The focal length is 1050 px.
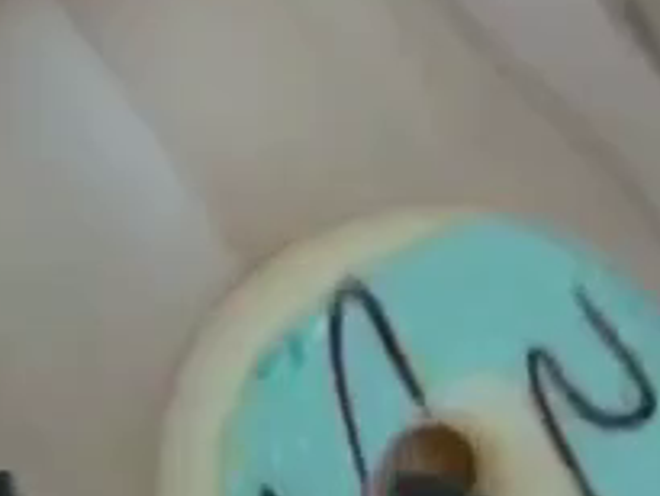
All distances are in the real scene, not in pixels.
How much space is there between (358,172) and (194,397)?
0.047 metres

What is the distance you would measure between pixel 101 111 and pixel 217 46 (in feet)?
0.073

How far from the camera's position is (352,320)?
0.153 metres

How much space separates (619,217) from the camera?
195 mm

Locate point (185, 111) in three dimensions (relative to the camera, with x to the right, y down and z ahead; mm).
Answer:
(-25, -23, 176)

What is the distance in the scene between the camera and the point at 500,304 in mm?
159

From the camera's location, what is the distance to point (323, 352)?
5.98 inches

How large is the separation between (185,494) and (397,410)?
3.7 centimetres

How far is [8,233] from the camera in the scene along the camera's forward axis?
0.168 m

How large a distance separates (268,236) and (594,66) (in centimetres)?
6.3

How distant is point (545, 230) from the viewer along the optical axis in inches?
7.52

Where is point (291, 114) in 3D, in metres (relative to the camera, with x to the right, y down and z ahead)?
(-0.007, -0.022, 0.181)

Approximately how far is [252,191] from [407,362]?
4.2 cm

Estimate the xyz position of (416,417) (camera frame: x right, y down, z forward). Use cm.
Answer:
(1.2, 2.4, 15.5)

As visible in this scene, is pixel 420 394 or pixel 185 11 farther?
pixel 185 11

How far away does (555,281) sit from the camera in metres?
0.163

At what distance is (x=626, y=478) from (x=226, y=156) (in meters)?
0.079

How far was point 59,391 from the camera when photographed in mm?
169

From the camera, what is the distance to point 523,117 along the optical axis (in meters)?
0.191
